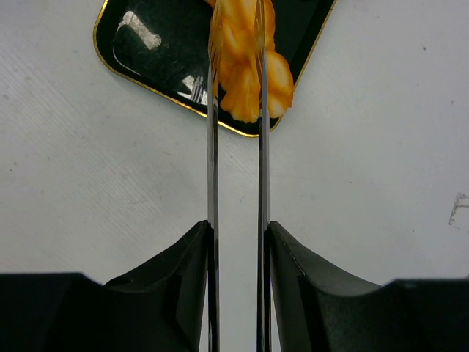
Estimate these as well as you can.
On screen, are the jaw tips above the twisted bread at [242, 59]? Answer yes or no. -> no
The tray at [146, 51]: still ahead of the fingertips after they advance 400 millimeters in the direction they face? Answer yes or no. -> no
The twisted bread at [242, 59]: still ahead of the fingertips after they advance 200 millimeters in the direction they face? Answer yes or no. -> no
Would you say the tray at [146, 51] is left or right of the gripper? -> left
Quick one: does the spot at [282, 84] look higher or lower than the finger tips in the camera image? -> higher
